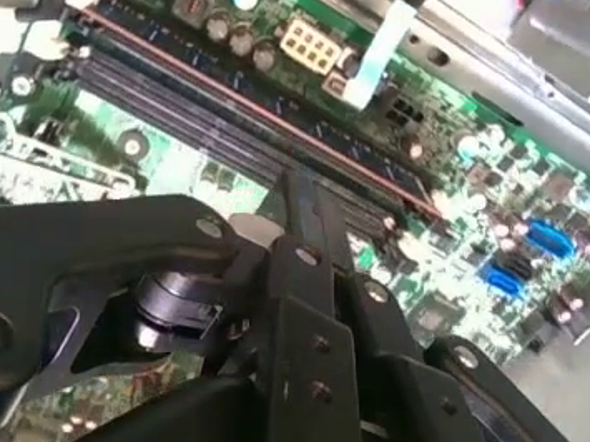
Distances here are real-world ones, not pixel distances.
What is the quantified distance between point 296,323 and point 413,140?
159 mm

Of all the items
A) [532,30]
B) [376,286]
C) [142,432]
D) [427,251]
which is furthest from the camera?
[427,251]

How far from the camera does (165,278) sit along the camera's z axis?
4.09 inches

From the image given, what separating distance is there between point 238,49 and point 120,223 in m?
0.13

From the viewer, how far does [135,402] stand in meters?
0.30

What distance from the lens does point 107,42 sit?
0.22m

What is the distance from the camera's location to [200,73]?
204mm

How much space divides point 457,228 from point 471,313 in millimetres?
44

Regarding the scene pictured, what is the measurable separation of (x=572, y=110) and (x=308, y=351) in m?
0.22

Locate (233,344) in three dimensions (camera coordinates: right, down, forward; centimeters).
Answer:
(-1.0, 2.0, 10.8)

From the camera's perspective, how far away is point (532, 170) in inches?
10.24

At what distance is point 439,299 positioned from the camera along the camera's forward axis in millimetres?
286

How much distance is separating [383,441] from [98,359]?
4.5 centimetres

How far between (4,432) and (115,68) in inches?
6.98

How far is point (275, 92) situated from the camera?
226mm

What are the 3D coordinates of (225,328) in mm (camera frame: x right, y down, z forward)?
(-12, 18, 111)

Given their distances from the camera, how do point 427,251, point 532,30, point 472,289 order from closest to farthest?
point 532,30 < point 427,251 < point 472,289

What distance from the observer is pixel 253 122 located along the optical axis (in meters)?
0.24

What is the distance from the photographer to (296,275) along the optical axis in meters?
0.11

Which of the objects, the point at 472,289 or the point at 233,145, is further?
the point at 472,289

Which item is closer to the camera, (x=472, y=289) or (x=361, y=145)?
(x=361, y=145)

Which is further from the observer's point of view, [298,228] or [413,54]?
[413,54]

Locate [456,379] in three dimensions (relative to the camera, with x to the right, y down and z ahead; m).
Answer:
(0.024, 0.024, 0.099)
